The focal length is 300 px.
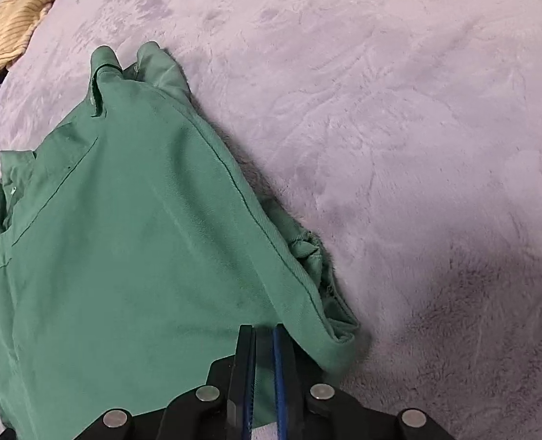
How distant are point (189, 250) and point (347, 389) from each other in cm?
9.4

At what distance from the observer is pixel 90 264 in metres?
0.17

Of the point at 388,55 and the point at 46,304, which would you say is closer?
the point at 388,55

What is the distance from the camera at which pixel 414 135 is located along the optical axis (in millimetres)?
110

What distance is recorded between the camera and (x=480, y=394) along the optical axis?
0.251ft

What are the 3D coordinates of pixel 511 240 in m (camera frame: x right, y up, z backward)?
(0.089, -0.004, -0.085)

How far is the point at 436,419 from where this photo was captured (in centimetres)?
8.2

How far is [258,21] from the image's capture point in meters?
0.16

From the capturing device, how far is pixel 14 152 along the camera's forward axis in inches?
9.44

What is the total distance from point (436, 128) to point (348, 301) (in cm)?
8.0

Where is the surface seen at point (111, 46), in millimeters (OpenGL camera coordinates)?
(-160, 186, -241)

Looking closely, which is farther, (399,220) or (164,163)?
(164,163)

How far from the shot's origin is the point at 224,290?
12.9cm

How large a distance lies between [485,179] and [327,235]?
0.07 metres

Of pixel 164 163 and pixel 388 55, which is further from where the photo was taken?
pixel 164 163

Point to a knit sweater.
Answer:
[11, 34]

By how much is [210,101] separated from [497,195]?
154 millimetres

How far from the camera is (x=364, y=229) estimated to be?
0.11 metres
